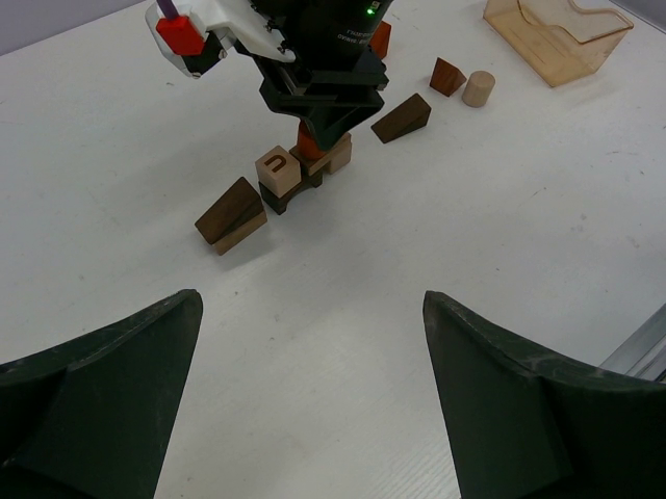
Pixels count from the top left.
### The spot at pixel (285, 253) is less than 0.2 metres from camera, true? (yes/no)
No.

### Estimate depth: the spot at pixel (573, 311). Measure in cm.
That's 37.8 centimetres.

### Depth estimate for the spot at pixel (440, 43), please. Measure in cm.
It's roughly 53.8 centimetres from the lens.

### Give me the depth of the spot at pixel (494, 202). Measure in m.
0.429 metres, roughly.

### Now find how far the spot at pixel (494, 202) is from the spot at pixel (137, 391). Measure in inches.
16.0 inches or so.

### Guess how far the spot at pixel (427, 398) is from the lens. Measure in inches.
About 13.5 inches.

